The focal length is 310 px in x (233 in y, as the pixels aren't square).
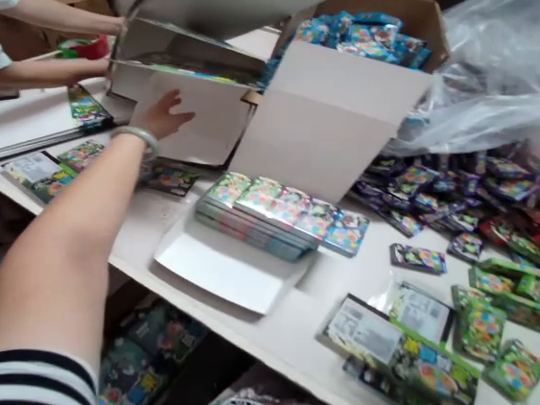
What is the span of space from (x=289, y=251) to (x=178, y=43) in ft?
1.854

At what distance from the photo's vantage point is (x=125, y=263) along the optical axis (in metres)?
0.459

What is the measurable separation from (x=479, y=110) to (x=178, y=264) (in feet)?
1.896

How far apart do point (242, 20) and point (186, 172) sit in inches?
15.32

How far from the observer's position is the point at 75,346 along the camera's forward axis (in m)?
0.203

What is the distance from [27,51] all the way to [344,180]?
1.543 m

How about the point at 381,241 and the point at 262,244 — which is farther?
the point at 381,241

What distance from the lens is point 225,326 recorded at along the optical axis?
44.3 cm

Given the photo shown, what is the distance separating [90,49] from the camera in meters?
0.763

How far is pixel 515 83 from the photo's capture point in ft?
1.842

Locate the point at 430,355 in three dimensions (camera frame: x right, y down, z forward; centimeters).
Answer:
(19.9, 25.4, 47.4)

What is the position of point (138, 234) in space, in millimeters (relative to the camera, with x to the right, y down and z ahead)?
(-217, 68, 495)

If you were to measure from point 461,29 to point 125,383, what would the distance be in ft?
3.960

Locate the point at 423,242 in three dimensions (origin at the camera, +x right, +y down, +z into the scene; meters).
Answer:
(0.264, 0.087, 0.609)

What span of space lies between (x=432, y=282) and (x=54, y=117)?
815 mm

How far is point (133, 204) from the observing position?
1.772ft

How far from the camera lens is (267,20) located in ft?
1.676

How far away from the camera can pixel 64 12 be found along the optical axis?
587mm

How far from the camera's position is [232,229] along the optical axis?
507 millimetres
